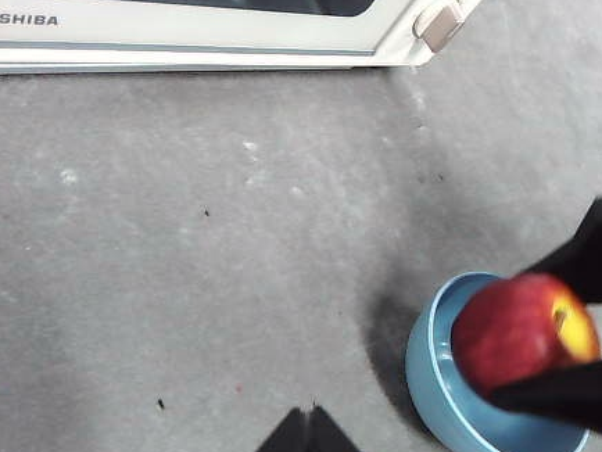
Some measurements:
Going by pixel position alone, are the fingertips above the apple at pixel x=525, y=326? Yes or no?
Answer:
no
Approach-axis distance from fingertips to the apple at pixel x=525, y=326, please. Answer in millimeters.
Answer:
about 195 millimeters
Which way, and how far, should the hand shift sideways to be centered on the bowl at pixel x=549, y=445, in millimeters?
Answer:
140 millimeters right
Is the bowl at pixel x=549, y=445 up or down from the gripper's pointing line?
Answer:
down
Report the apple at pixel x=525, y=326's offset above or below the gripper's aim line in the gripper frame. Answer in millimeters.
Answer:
71 millimeters down
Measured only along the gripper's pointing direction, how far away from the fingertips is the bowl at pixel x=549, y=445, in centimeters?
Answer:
about 20.7 centimeters
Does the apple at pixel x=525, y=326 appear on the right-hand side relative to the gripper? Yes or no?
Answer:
yes
